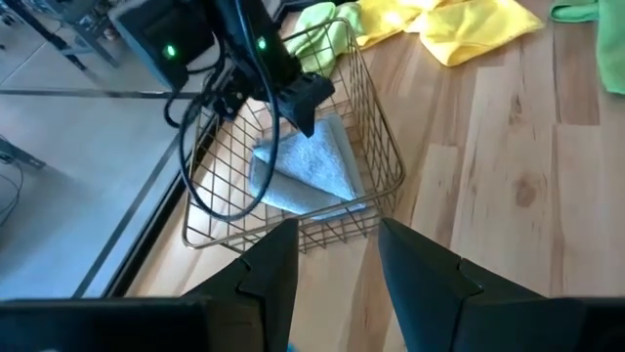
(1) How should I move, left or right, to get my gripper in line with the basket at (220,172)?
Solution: To bring the tool in line with the basket, nudge it left.
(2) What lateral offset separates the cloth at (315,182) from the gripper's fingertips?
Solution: To be in line with the cloth at (315,182), the fingertips should slide 1.0 cm left.
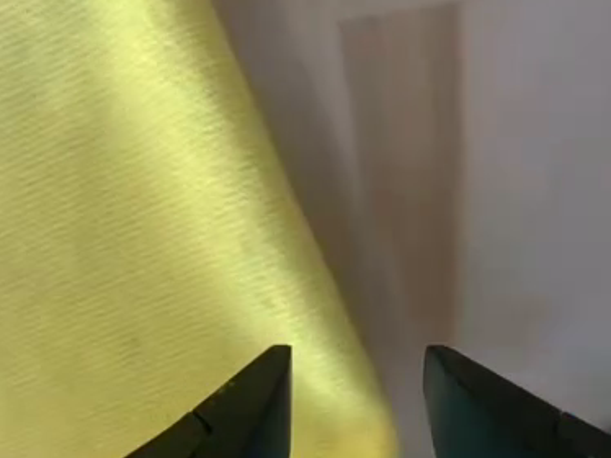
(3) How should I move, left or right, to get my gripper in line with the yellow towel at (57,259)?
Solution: To bring the tool in line with the yellow towel, nudge it left.
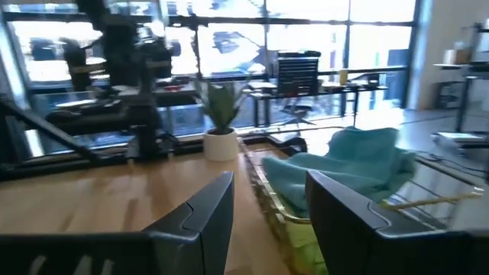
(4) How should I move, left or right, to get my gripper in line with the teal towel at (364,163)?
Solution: To bring the tool in line with the teal towel, nudge it right.
